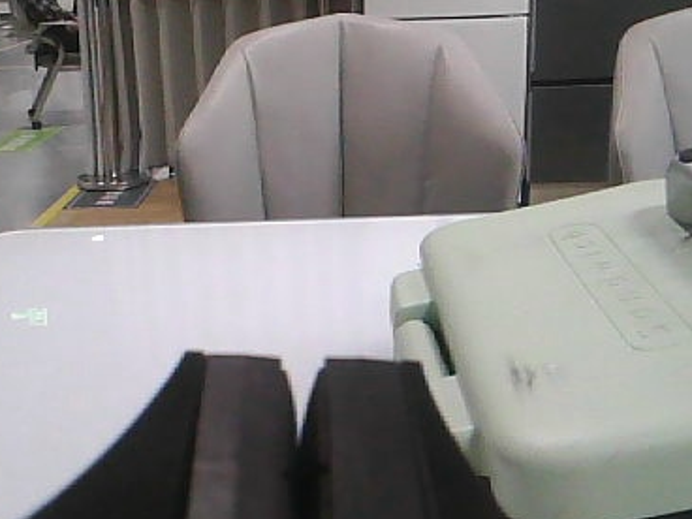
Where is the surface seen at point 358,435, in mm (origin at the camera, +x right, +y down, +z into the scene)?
(1, 18, 97)

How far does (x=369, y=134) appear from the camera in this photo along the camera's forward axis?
1.40m

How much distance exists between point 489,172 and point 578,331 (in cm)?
91.5

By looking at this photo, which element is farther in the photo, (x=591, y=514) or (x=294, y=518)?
(x=591, y=514)

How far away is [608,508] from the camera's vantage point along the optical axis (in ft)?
1.12

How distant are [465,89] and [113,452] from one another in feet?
4.20

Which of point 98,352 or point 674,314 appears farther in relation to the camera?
point 98,352

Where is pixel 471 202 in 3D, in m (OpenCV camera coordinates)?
(0.178, -0.082, 1.325)

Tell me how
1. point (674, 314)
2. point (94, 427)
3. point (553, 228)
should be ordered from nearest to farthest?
point (674, 314)
point (553, 228)
point (94, 427)

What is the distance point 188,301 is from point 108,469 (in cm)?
66.5

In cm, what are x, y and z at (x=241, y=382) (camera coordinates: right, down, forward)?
(-1.2, 1.4, 10.9)

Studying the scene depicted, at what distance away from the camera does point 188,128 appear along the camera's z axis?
1.30 metres

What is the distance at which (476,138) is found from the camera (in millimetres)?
1310

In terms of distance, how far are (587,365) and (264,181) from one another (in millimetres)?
1034

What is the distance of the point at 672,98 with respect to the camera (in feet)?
4.48

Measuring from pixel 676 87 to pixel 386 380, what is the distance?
137.2 cm

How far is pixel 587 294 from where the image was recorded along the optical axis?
439 millimetres

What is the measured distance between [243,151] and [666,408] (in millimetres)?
1058

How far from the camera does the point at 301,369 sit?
2.067ft

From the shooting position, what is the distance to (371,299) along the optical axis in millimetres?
741

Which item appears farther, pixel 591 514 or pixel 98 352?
pixel 98 352

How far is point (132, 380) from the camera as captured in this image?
0.62 meters

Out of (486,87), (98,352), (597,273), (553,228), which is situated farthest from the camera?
(486,87)
